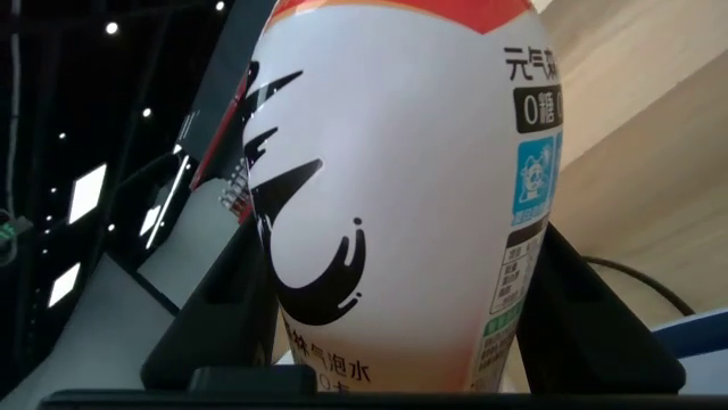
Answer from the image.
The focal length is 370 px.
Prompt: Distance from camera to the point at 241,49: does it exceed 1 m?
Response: Yes.

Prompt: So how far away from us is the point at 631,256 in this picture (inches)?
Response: Approximately 11.2 in.

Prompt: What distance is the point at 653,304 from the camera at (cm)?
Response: Approximately 24.7 cm.

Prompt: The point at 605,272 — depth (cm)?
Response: Approximately 29.6 cm.

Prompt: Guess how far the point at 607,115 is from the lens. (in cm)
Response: Approximately 39.1 cm.

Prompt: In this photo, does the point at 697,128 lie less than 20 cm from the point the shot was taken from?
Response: No.

